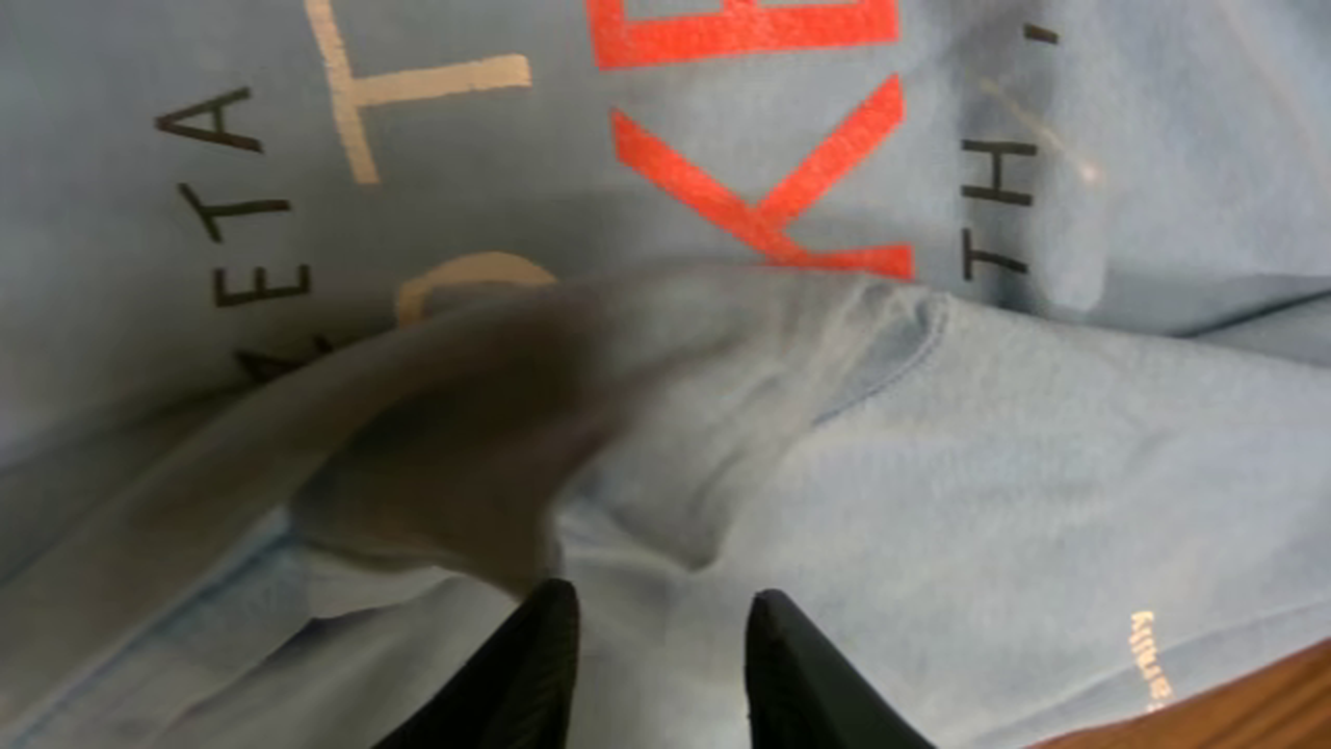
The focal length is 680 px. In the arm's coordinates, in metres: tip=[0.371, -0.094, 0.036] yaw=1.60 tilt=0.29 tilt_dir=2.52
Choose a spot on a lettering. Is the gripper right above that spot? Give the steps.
Lettering: pixel (627, 34)
Where the gripper would land: (630, 512)
Offset right in the picture ~ 0.002 m
Offset up in the picture ~ 0.086 m
Picture right, in the arm's axes = (cos(yaw), sin(yaw)) = (cos(1.60), sin(1.60)) = (-0.029, 1.000)
Picture up, in the arm's axes = (-sin(yaw), cos(yaw)) = (-1.000, -0.029)
Move = offset right * picture right + offset up * picture up = 0.002 * (-0.029, 1.000) + 0.086 * (-1.000, -0.029) = (-0.086, 0.000) m
Goal = tip + move = (0.371, -0.094) + (-0.086, 0.000) = (0.285, -0.094) m
Length of the move = sqrt((-0.086)**2 + 0.000**2) = 0.086 m
Lined up (within 0.02 m)? 0.086 >= 0.02, so no
